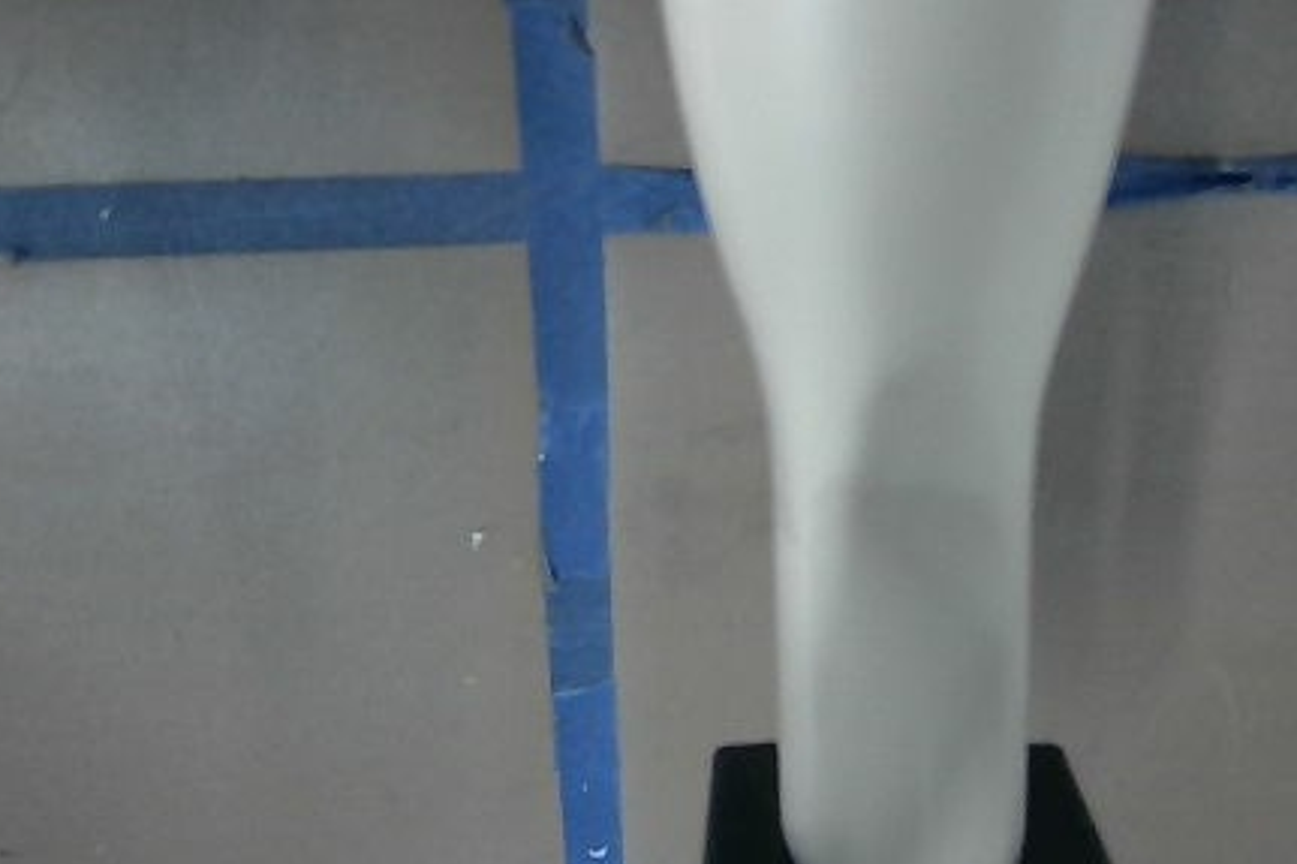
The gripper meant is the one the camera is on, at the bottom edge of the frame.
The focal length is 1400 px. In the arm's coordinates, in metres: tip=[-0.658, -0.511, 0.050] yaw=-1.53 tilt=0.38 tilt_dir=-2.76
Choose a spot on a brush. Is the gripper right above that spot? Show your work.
Brush: pixel (904, 218)
Going straight down, the gripper lands at: (805, 531)
Gap right in the image ~ 0.000 m
Gap up in the image ~ 0.077 m
Image right, in the arm's axes = (cos(yaw), sin(yaw)) = (cos(-1.53), sin(-1.53)) = (0.041, -0.999)
Image up, in the arm's axes = (-sin(yaw), cos(yaw)) = (0.999, 0.041)
Move = gap right * image right + gap up * image up = 0.000 * (0.041, -0.999) + 0.077 * (0.999, 0.041) = (0.077, 0.003) m
Target = tip + move = (-0.658, -0.511) + (0.077, 0.003) = (-0.581, -0.508) m
Distance to move = sqrt(0.077**2 + 0.003**2) = 0.077 m
Lined up (within 0.02 m)? 0.077 >= 0.02, so no
